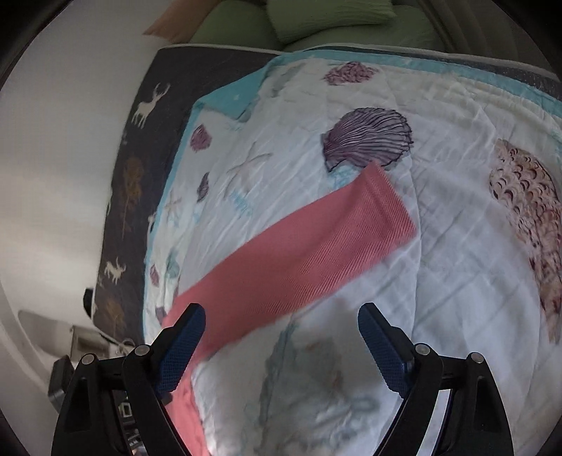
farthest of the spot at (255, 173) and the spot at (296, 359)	The spot at (255, 173).
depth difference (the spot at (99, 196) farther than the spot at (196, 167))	28.6 centimetres.
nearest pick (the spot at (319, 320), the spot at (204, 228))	The spot at (319, 320).
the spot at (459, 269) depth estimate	9.2 centimetres.
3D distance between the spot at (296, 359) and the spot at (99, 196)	137.5 centimetres.
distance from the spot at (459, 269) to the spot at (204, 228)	36.3 centimetres.
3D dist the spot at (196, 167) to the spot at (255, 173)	42.8 centimetres.
